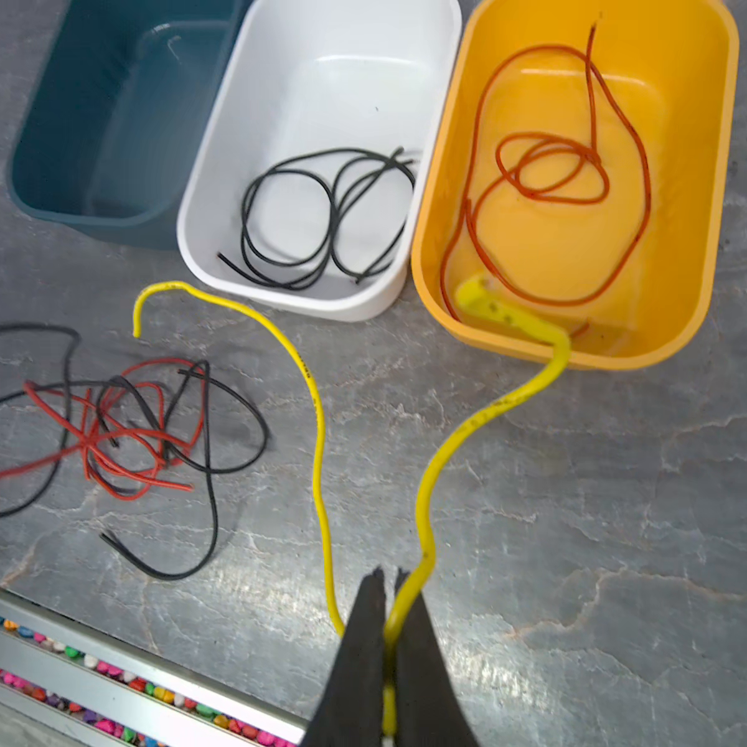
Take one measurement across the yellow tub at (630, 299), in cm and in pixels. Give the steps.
Physical size ≈ 16.4 cm
Opposite edges: (431, 160), (722, 191)
Apparent size = √((722 − 431)² + (191 − 160)²) = 293 px
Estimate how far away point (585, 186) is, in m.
0.309
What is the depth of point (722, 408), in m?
0.269
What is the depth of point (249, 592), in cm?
29.3
